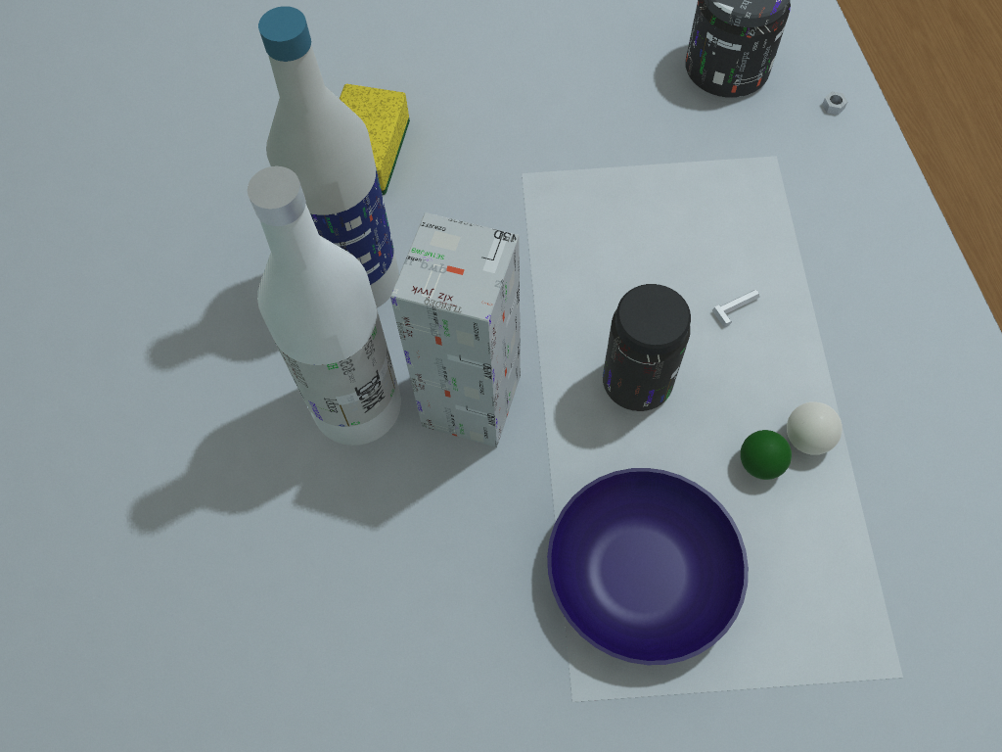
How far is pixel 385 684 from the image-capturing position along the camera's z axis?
2.346ft

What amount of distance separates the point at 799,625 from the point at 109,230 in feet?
2.300

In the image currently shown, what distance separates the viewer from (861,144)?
0.925 meters

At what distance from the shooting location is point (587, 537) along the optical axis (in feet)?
2.468

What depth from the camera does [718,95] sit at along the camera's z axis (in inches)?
37.26

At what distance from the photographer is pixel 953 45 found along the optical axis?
6.702ft

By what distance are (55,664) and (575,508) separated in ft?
1.358

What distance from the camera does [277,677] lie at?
0.719 meters

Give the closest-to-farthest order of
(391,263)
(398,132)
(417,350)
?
(417,350)
(391,263)
(398,132)

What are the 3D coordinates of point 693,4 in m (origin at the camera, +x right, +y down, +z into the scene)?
(0.203, -0.392, 1.010)

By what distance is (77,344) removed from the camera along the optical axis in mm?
848

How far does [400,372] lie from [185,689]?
0.992ft

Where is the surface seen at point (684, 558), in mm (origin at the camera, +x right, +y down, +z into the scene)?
(143, 143, 747)

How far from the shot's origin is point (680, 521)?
2.481 feet

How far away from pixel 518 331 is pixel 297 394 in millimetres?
210

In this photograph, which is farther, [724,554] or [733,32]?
[733,32]

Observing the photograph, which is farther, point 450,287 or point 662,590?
point 662,590
